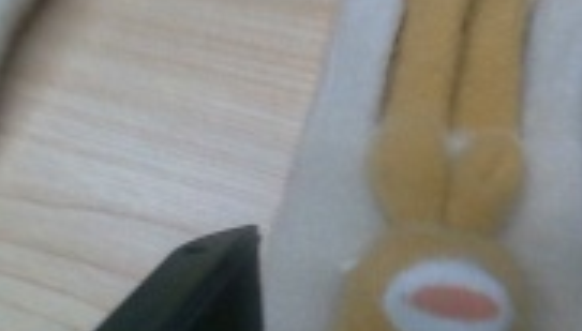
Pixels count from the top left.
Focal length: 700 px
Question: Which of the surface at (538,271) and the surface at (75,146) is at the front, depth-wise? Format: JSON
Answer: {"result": "surface at (538,271)"}

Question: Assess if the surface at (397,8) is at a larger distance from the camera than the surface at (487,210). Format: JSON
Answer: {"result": true}

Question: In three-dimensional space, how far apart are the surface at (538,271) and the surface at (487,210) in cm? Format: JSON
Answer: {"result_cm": 1.8}

